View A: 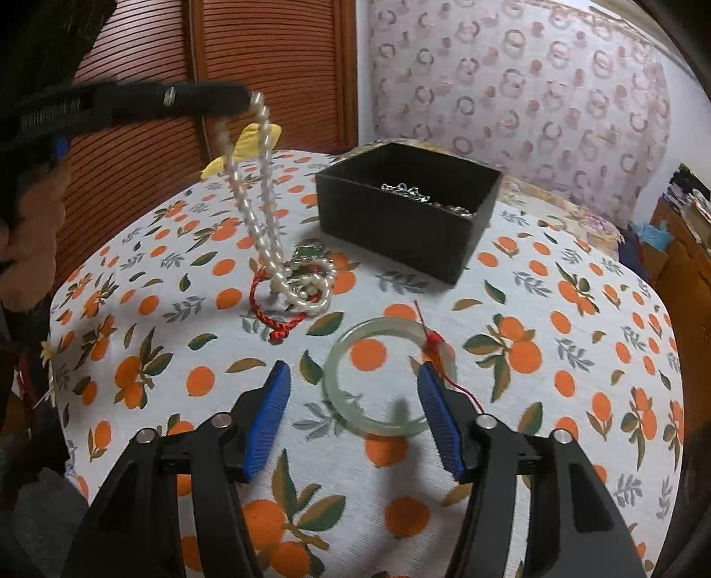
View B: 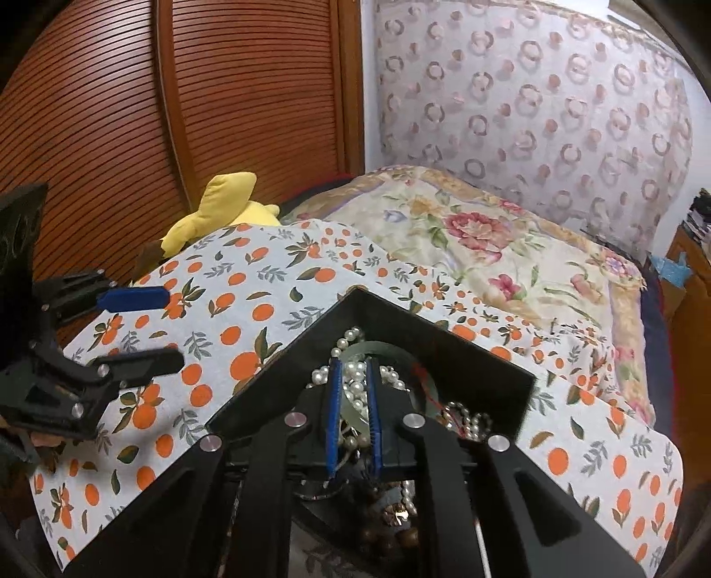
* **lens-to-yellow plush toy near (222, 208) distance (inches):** 19.4
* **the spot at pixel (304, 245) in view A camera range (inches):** 9.1
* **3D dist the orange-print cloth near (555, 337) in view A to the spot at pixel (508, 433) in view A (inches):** 5.2
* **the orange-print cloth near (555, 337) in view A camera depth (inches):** 6.2
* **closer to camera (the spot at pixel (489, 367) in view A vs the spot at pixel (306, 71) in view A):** spot at pixel (489, 367) in view A
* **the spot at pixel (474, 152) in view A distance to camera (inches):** 66.6
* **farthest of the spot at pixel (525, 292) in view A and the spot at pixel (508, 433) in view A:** spot at pixel (525, 292) in view A
